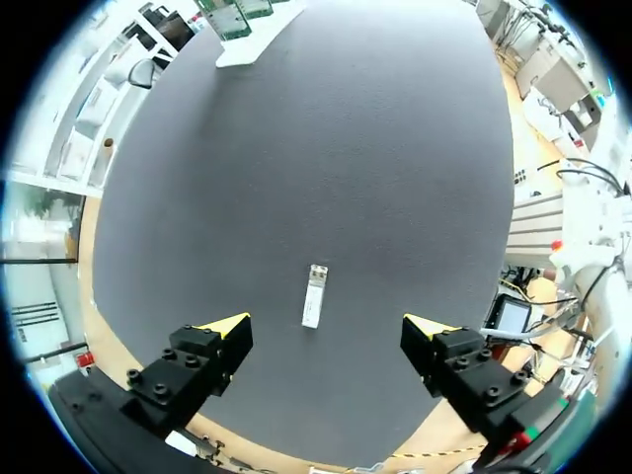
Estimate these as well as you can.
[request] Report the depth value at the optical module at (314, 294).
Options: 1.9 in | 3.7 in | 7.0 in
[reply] 7.0 in
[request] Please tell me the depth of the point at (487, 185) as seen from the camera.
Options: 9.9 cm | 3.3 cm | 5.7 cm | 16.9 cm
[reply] 16.9 cm
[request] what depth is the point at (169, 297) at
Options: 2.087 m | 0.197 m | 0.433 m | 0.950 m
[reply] 0.197 m
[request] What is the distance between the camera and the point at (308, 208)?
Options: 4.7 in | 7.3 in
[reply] 7.3 in
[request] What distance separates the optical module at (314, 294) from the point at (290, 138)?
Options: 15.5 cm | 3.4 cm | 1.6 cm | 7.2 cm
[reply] 15.5 cm
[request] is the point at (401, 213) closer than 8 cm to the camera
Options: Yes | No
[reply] No
